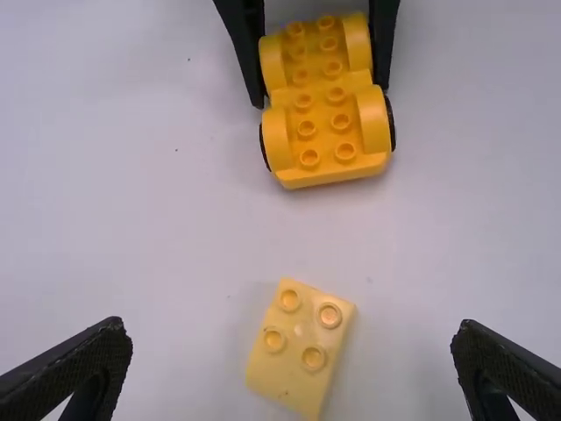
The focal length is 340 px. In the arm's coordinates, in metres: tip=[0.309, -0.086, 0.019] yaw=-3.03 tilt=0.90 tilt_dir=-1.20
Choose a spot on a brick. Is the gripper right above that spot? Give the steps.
Brick: pixel (301, 349)
Spot straight below the gripper: (319, 343)
Gap right in the picture ~ -0.007 m
Gap up in the picture ~ -0.002 m
Picture right, in the arm's axes = (cos(yaw), sin(yaw)) = (cos(-3.03), sin(-3.03)) = (-0.994, -0.111)
Picture up, in the arm's axes = (-sin(yaw), cos(yaw)) = (0.111, -0.994)
Move = gap right * picture right + gap up * picture up = -0.007 * (-0.994, -0.111) + (-0.002) * (0.111, -0.994) = (0.007, 0.003) m
Goal = tip + move = (0.309, -0.086) + (0.007, 0.003) = (0.316, -0.083) m
Distance to move = sqrt(0.007**2 + 0.003**2) = 0.008 m
Lined up (within 0.02 m)? 0.008 < 0.02, so yes
